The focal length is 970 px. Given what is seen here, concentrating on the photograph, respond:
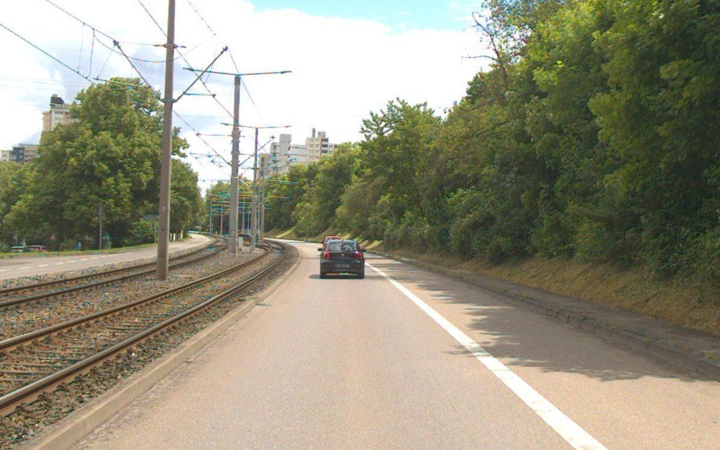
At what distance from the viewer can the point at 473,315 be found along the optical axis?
20590 mm

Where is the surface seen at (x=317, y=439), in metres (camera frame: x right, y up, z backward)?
(-0.33, -1.56, -7.39)

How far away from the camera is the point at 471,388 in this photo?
10.1m

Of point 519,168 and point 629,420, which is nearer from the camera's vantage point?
point 629,420

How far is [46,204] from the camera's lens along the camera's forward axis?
76128 millimetres

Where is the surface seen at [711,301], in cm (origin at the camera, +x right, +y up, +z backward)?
(636, -131, -1740)

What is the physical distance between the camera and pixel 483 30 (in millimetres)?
42794

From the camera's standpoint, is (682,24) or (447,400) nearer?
(447,400)

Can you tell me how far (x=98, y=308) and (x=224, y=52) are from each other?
12891mm

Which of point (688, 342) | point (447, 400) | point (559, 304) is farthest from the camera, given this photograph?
point (559, 304)

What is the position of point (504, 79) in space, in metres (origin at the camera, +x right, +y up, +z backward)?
(6.46, 6.20, -43.28)

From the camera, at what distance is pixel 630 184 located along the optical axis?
2205cm

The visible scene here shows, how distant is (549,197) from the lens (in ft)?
111

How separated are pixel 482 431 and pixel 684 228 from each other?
43.6 feet

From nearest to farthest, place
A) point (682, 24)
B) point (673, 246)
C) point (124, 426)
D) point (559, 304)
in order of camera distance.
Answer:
point (124, 426) < point (682, 24) < point (673, 246) < point (559, 304)

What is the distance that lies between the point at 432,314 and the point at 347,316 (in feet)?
5.99

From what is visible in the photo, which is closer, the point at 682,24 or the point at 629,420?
the point at 629,420

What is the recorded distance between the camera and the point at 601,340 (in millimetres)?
15395

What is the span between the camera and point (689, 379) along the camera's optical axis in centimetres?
1100

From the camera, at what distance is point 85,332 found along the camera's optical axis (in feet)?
53.7

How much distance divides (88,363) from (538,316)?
1124 centimetres

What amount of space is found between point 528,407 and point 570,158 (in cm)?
1969

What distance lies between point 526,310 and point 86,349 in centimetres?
1114
